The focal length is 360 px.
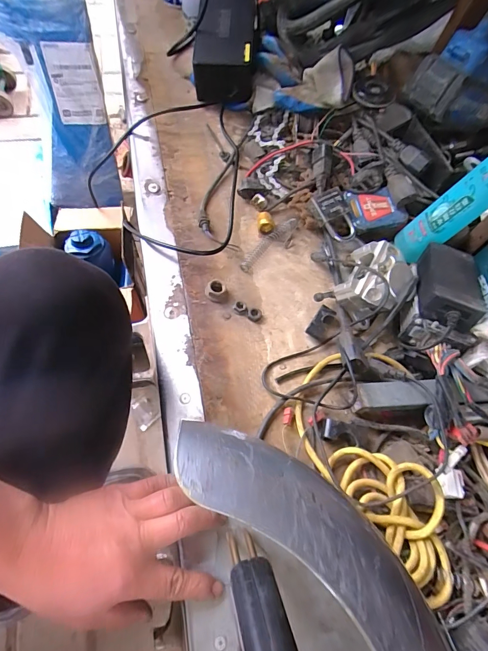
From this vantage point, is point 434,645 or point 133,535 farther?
point 133,535

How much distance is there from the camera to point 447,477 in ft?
1.108

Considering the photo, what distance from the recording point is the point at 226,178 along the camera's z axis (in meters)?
0.519

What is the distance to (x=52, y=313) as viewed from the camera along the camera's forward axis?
26.8cm

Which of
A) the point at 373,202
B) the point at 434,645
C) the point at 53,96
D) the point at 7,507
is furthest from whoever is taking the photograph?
the point at 53,96

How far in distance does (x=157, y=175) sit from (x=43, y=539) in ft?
1.425

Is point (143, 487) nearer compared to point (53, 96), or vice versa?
point (143, 487)

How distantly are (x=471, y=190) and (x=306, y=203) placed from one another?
19.2 centimetres

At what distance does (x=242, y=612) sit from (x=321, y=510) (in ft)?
0.248

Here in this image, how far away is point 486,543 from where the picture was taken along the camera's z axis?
1.053 ft

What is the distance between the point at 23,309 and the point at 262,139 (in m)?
0.449

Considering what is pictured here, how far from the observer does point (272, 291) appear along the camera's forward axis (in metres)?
0.445

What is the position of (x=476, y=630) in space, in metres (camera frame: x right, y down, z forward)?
(0.186, 0.244, 0.287)

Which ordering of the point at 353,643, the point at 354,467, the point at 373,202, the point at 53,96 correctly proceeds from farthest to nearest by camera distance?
the point at 53,96
the point at 373,202
the point at 354,467
the point at 353,643

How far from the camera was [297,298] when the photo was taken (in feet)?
1.459

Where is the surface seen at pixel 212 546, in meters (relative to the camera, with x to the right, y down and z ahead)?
(-0.027, 0.193, 0.313)

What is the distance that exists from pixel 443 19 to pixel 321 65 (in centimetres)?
16.9

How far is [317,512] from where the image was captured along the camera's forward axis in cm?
23.3

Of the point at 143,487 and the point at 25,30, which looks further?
the point at 25,30

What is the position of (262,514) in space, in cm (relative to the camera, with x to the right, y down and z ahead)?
(1.1, 11.6, 22.0)

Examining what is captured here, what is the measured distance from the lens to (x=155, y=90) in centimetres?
58.1

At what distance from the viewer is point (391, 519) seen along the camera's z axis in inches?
12.67

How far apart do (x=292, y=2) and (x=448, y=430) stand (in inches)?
24.01
